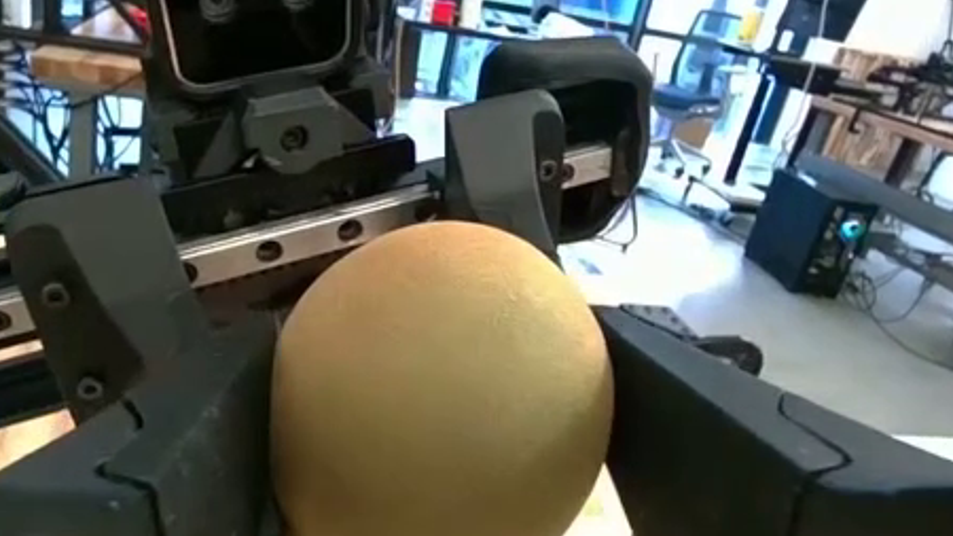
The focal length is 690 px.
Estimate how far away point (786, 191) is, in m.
3.279
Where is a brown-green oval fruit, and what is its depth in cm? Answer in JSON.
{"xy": [441, 395], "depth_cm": 8.3}
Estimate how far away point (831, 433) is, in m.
0.066
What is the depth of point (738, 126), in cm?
444.0
